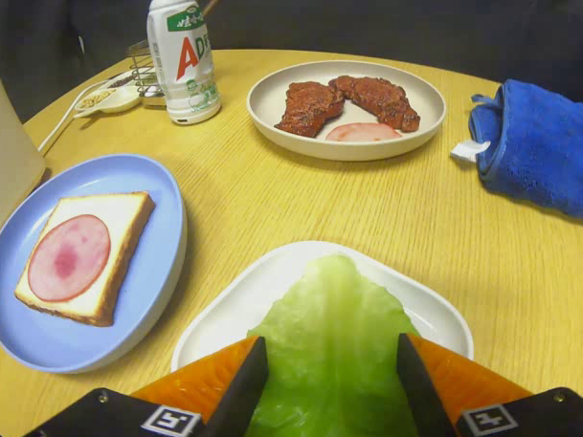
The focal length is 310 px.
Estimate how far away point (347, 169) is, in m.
0.260
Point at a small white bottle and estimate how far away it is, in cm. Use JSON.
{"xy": [180, 44], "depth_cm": 22.9}
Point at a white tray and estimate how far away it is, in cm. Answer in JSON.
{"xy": [235, 312], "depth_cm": 16.5}
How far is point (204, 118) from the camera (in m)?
0.314
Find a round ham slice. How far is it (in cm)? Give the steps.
Location: (363, 130)
Edges: (330, 131), (395, 131)
Size in the image = 395 - 330 = 65 px
True size ≈ 6.0 cm
Distance from the camera = focal length * true size / size in the image = 310 * 6.0 / 65 = 28.6 cm
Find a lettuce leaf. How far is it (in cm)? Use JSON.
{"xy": [307, 424], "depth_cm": 11.1}
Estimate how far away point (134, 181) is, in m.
0.224
